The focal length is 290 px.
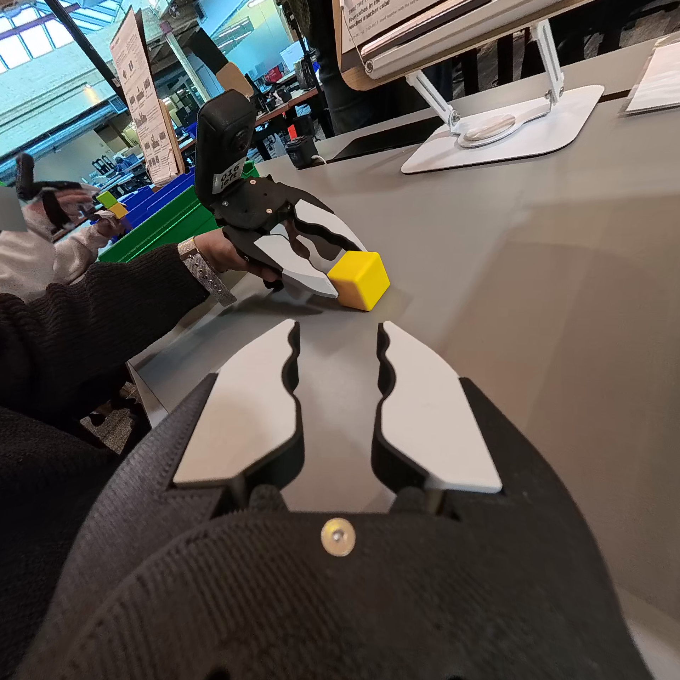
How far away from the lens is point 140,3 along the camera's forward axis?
4.619 m

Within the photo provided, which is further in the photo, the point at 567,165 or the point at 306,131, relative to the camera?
the point at 306,131

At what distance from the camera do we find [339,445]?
0.206 m

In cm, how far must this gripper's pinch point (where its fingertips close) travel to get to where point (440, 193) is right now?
31.9

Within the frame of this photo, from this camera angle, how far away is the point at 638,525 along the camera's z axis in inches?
4.89

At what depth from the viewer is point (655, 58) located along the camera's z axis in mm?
356

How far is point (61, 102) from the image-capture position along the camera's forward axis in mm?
4585

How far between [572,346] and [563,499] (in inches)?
6.35

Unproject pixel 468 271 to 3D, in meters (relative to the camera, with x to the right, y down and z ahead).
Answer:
(0.118, -0.063, 0.262)

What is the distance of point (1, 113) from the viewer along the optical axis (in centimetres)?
428.9

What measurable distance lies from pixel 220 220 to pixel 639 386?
1.103 ft

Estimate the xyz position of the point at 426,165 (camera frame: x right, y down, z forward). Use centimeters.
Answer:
(13.2, -26.5, 43.2)

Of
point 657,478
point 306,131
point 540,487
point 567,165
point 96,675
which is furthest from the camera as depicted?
point 306,131

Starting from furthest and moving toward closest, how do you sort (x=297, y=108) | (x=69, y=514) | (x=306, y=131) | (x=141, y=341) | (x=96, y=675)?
1. (x=297, y=108)
2. (x=306, y=131)
3. (x=141, y=341)
4. (x=69, y=514)
5. (x=96, y=675)

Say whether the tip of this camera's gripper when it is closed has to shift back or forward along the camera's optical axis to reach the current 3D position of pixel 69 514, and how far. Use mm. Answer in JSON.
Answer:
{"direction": "forward", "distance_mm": 78}

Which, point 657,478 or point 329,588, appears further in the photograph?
point 657,478

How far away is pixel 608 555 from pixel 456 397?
0.115m

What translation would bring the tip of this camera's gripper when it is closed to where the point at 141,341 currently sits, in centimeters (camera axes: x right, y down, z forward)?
(-25.3, 0.9, 21.9)

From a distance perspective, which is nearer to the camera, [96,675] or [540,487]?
[96,675]

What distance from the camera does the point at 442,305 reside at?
250 mm

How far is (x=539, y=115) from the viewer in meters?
0.376

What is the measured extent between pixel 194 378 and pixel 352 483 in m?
0.239

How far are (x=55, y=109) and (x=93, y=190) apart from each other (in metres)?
6.406

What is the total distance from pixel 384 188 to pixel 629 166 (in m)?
0.284

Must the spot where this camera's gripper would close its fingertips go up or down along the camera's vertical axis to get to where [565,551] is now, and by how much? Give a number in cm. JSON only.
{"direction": "down", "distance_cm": 4.6}

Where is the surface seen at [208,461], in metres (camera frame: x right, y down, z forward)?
(-0.031, 0.028, 0.067)

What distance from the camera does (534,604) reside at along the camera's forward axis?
0.142 ft
